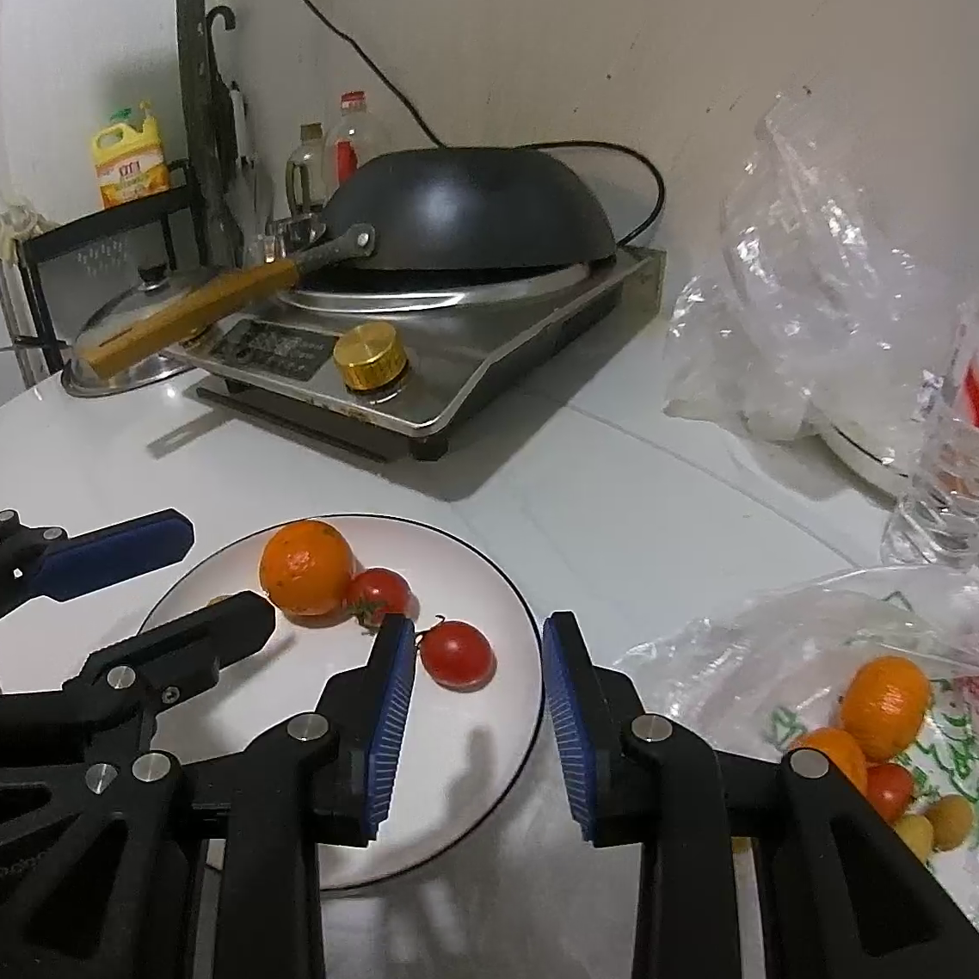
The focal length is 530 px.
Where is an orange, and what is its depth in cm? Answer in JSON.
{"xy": [305, 568], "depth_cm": 21.5}
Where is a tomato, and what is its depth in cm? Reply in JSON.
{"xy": [455, 655], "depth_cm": 19.7}
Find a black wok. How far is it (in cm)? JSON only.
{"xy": [477, 210], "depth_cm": 38.3}
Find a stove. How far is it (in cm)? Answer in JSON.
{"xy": [418, 354], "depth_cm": 30.2}
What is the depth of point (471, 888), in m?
0.14
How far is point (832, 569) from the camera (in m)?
0.25
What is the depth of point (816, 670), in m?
0.19
